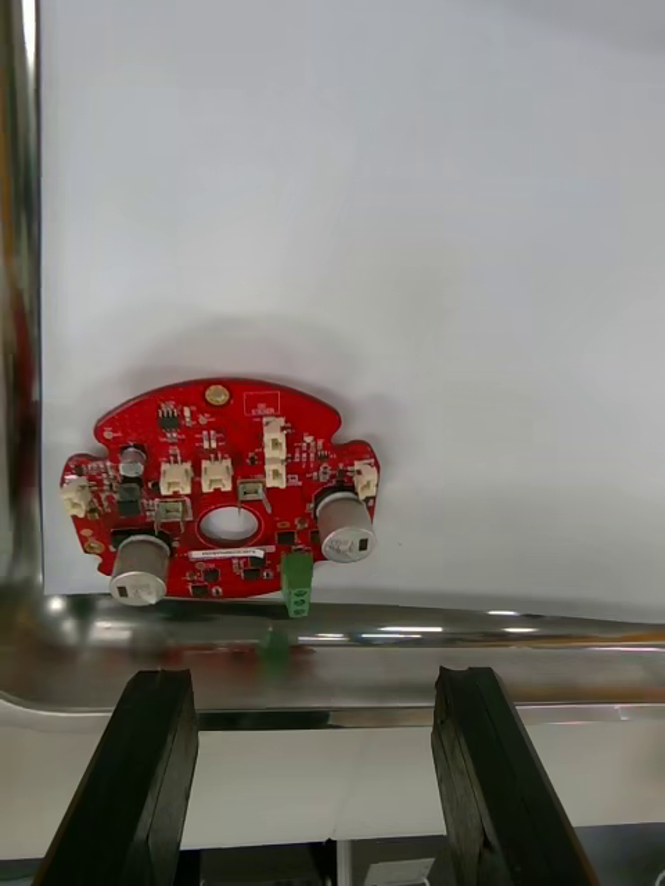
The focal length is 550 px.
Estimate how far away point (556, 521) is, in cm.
20.0
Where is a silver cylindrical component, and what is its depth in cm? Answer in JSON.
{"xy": [139, 571], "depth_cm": 15.5}
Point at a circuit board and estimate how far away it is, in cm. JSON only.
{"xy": [162, 463], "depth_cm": 15.0}
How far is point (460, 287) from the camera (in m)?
0.15
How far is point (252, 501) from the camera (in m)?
0.16
